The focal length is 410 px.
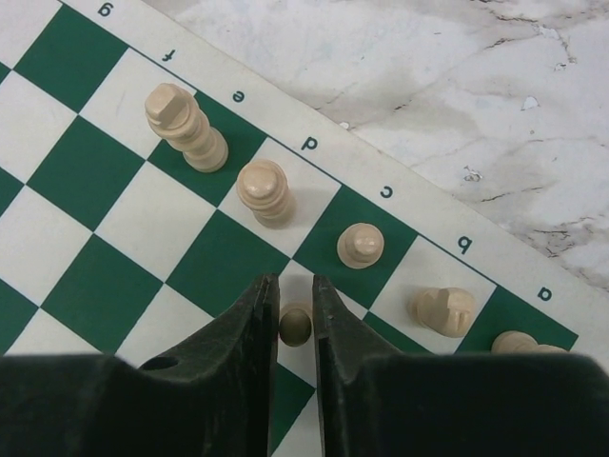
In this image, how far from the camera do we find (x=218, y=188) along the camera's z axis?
17.2 centimetres

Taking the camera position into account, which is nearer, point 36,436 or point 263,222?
point 36,436

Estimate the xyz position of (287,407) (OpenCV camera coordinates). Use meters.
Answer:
(-0.006, 0.070, 0.161)

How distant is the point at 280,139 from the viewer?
0.174 metres

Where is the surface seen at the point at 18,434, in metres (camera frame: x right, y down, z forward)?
(-0.021, 0.015, 0.030)

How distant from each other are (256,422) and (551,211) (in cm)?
14.7

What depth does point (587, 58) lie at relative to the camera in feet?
0.574

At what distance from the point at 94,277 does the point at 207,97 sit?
0.290 ft

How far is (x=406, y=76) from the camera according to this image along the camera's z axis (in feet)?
0.579

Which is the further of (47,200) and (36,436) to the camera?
(47,200)

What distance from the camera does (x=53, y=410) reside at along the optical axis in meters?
0.031

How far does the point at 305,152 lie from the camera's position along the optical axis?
0.173 meters

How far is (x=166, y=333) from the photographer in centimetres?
16.5

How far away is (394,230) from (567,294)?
7.4cm

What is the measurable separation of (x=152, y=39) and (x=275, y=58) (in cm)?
5.5

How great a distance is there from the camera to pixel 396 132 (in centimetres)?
17.4

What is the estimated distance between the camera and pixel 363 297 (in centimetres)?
16.5

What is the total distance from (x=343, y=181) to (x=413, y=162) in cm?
3.1

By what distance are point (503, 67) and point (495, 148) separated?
0.036 metres

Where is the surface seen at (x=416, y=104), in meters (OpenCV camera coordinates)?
(0.048, -0.053, 0.175)
